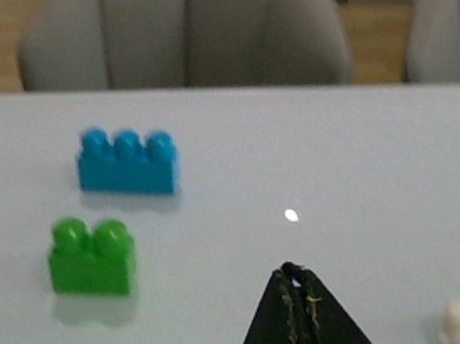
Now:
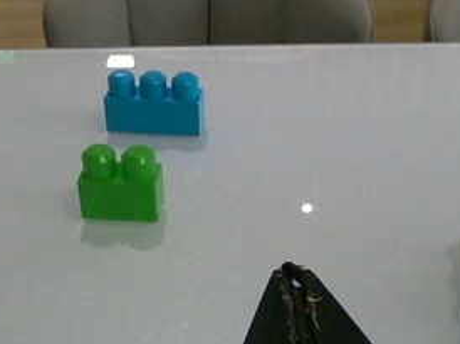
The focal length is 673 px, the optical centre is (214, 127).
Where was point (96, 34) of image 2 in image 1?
[73, 71]
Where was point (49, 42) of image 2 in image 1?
[24, 82]
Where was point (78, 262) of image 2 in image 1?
[49, 342]
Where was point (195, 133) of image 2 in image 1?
[169, 192]
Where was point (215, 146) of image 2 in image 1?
[190, 203]
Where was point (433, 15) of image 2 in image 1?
[411, 52]
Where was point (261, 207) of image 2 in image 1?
[235, 276]
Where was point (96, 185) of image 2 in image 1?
[67, 260]
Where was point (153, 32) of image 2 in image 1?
[131, 69]
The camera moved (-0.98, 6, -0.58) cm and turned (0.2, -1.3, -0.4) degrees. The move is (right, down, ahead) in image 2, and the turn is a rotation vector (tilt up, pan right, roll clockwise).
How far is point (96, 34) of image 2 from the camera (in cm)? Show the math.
In image 1: (73, 71)
Lens distortion: small
Corrected for the turn = (73, 71) rotated by (-0.2, 1.3, 0.4) degrees = (89, 73)
Parallax in y = 73 - 34 = 39 px
Pixels from centre = 73 - 127 = -54 px
Depth = (focal length * move down - pixels from centre * move ahead) / parallax = (673 * 6 - (-54) * (-0.58)) / 39 = (4038 - 31.32) / 39 = 4006.68 / 39 = 102.7 cm
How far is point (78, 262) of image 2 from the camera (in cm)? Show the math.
In image 1: (49, 342)
Lens distortion: small
Corrected for the turn = (49, 342) rotated by (-0.2, 1.3, 0.4) degrees = (63, 342)
Parallax in y = 342 - 262 = 80 px
Pixels from centre = 342 - 127 = 215 px
Depth = (focal length * move down - pixels from centre * move ahead) / parallax = (673 * 6 - 215 * (-0.58)) / 80 = (4038 - (-124.7)) / 80 = 4162.7 / 80 = 52.0 cm
